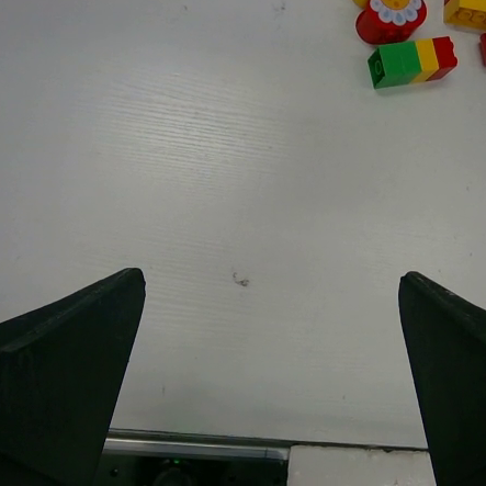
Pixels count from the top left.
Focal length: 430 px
The arm nudges the green brick at pixel (x=394, y=63) directly toward the yellow brick at pixel (x=472, y=9). In which image direction does the green brick at pixel (x=394, y=63) move, left or right?
A) left B) right
B
Would an arrow drawn from the gripper pointing toward the yellow brick at pixel (x=472, y=9) aim to the left or right?
A) left B) right
B
Starting from the middle of the photo, should the arm slide left or right to avoid the green brick at pixel (x=394, y=63)?
A) right B) left
B
